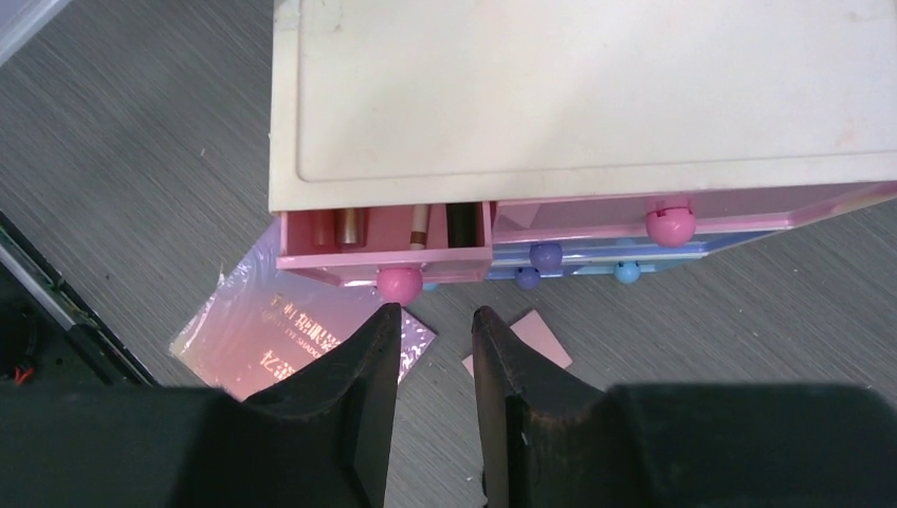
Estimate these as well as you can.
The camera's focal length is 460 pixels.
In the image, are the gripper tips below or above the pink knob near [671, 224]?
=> Below
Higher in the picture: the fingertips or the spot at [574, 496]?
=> The fingertips
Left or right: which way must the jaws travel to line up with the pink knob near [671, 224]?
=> Right
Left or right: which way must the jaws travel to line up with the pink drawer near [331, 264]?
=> Left
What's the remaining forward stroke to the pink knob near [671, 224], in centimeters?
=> Approx. 4.5 centimeters
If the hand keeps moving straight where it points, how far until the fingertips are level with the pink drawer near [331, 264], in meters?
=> Approx. 0.020 meters
